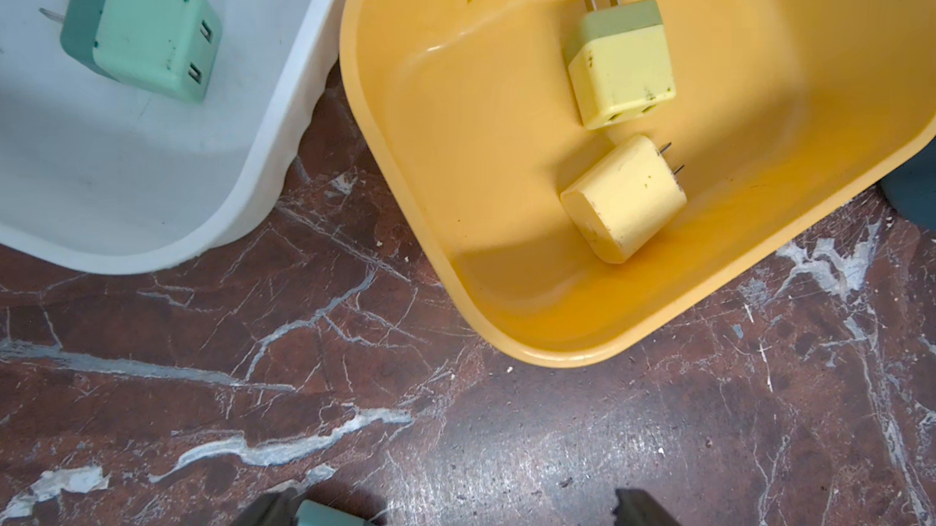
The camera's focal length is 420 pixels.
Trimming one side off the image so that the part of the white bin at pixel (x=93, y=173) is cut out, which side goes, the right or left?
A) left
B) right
A) left
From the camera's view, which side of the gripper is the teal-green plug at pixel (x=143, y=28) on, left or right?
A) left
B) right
A) left
